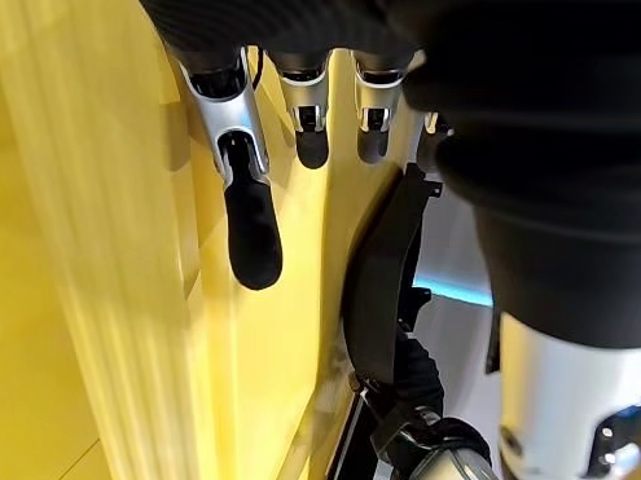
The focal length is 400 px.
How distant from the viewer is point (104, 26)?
0.454 feet

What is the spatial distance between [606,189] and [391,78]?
12.5 cm

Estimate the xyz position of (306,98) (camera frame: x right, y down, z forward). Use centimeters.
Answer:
(-0.6, -5.7, 16.5)

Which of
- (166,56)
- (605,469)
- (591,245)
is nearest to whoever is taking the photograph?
(591,245)

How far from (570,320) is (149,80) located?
0.461 ft

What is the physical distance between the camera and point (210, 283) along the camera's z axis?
186 millimetres

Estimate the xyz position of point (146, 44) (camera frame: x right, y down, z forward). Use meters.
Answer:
(-0.056, -0.063, 0.135)

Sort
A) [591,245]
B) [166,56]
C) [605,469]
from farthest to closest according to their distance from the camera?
[166,56], [605,469], [591,245]

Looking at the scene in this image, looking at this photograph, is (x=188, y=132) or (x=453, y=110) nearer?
(x=453, y=110)

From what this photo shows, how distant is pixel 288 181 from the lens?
0.224 m

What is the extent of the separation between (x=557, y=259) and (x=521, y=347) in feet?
0.080

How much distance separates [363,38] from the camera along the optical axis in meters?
0.084

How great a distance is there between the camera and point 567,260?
0.202 feet

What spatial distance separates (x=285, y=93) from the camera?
0.547 ft

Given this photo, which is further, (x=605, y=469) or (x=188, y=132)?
(x=188, y=132)

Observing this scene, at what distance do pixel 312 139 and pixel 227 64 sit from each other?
0.257 feet

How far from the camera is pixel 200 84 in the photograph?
0.117 meters

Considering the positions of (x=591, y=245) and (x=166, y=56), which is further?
(x=166, y=56)

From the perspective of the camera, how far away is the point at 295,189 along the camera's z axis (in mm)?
243

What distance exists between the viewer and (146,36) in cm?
13.4

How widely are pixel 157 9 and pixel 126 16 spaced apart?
0.062 m

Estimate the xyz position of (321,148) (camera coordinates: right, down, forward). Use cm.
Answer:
(0.1, -4.3, 19.2)
